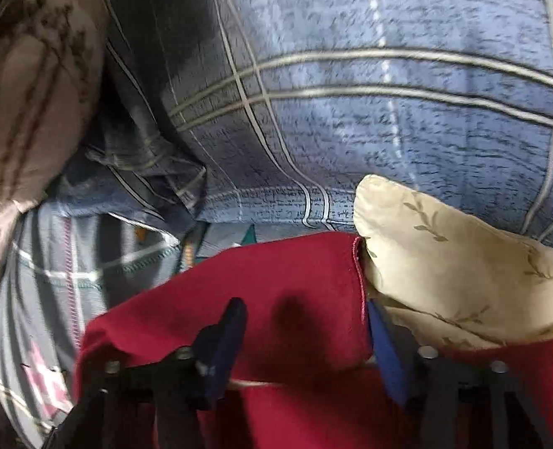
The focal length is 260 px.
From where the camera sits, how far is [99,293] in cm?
18.4

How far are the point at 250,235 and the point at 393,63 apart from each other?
16.4 centimetres

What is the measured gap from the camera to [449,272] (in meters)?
0.09

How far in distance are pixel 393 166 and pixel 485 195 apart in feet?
0.14

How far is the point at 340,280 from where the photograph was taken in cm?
12.1

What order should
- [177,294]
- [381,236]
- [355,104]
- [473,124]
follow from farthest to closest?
[177,294]
[381,236]
[355,104]
[473,124]

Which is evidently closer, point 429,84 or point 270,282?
point 429,84

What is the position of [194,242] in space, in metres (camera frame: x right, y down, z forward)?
(-0.077, 0.016, 0.232)

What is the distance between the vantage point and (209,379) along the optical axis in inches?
2.62

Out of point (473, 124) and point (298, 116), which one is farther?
point (298, 116)

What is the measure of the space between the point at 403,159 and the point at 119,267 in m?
0.23

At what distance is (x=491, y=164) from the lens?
70 mm

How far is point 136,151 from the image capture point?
7.39 inches

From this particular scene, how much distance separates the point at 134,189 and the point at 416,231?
0.701ft

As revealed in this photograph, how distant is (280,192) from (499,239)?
0.14 metres

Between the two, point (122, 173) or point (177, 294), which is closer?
point (177, 294)

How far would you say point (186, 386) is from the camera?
2.43 inches

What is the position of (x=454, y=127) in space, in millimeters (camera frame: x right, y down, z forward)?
(63, -36, 72)

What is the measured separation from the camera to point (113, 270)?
19.6cm

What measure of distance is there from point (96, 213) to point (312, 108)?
0.675 feet

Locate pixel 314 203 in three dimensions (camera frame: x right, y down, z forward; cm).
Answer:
(2.4, -1.4, 16.6)

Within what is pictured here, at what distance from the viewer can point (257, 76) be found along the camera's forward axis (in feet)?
0.35

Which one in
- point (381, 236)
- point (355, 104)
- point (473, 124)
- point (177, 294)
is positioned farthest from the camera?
point (177, 294)
